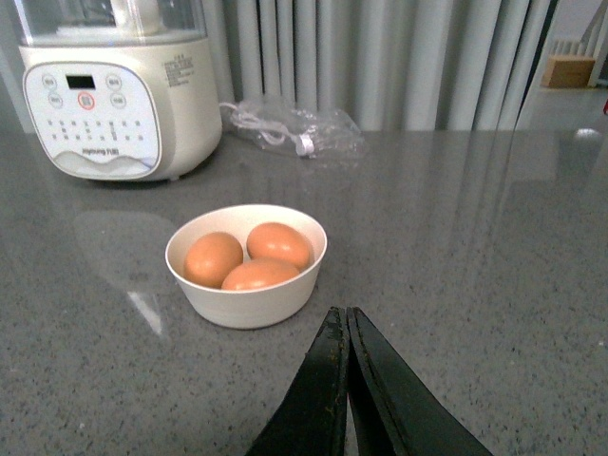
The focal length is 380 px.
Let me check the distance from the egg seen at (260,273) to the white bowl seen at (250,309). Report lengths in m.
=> 0.025 m
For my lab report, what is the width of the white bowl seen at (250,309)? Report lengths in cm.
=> 10.4 cm
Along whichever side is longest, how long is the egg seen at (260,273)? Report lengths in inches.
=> 1.9 in
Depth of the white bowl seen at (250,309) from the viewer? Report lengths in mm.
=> 243 mm
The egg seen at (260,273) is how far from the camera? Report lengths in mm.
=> 252 mm
